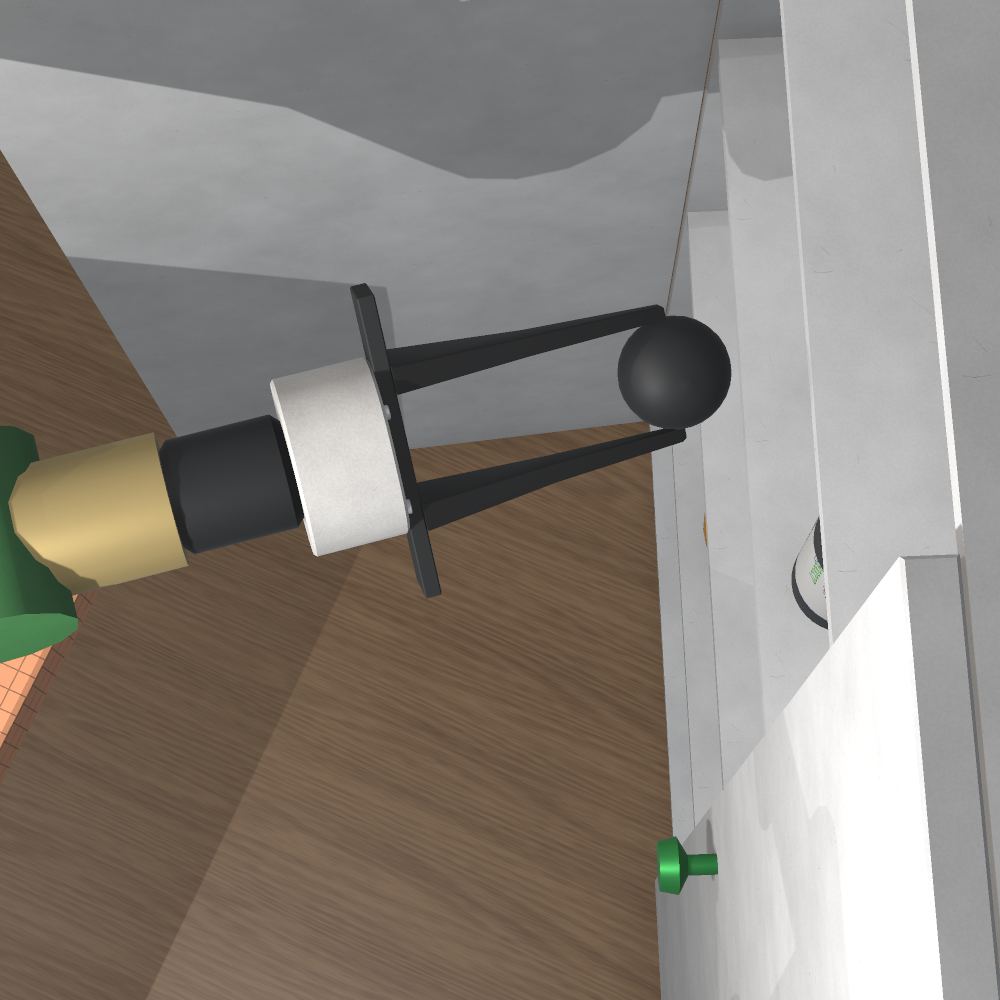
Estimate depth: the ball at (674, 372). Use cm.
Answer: 69.0
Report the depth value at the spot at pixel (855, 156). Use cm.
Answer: 72.0
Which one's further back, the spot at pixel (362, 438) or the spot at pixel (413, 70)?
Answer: spot at pixel (413, 70)
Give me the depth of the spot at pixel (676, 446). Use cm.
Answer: 134.9
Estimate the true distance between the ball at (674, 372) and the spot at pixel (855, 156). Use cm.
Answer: 10.7
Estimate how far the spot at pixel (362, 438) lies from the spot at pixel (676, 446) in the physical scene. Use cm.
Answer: 69.9
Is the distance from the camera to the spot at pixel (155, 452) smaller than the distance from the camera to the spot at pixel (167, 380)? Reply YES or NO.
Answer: YES.
